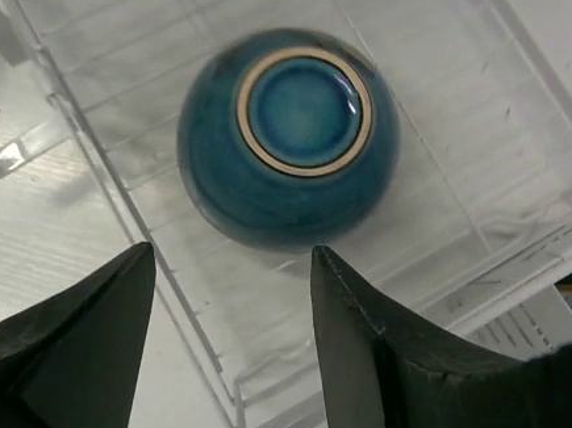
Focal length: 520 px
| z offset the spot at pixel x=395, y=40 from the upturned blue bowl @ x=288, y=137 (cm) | 14 |
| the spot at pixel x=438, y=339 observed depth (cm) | 8 |
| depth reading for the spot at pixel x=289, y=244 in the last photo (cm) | 24 |
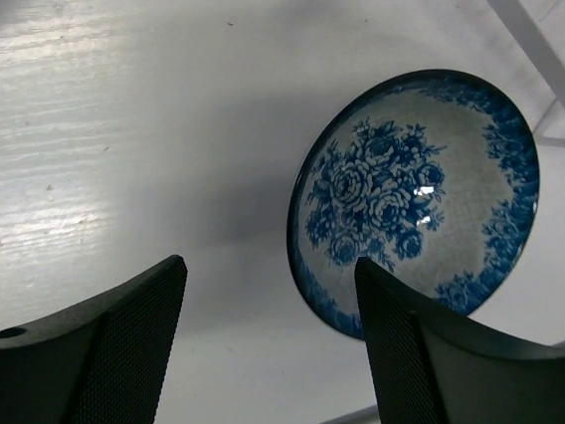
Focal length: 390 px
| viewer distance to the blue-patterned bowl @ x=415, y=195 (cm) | 21 |
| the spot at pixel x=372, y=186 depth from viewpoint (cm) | 20 |
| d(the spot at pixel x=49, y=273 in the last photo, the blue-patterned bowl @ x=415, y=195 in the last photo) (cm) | 19 |
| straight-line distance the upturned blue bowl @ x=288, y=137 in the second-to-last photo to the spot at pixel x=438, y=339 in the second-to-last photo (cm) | 15 |
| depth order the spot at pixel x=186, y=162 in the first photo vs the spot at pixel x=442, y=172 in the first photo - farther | spot at pixel x=442, y=172 in the first photo |
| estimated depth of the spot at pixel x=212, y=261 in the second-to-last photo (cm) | 33 |
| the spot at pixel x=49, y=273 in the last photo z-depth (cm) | 18 |
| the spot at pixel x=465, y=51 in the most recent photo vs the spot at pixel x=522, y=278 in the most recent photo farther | spot at pixel x=522, y=278 in the most recent photo |
